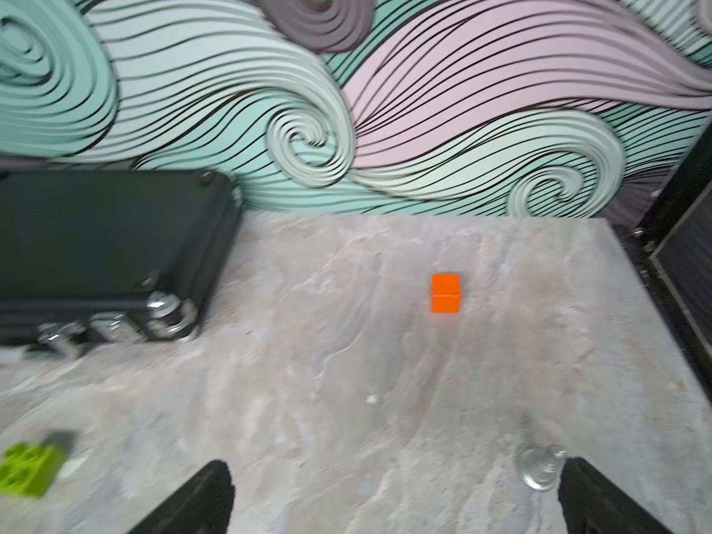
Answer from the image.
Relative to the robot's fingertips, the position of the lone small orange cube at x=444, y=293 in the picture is higher.
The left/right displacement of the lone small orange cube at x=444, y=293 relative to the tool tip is 5.4 cm to the right.
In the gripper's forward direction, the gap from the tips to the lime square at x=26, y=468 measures 10.1 cm.
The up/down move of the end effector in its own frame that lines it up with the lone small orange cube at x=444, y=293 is 7.1 cm down.
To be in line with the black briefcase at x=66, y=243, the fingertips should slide 32.3 cm to the left.
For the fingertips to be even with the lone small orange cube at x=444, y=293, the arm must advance 24.8 cm.
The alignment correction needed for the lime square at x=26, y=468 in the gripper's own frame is 27.6 cm to the left and 13.5 cm down.
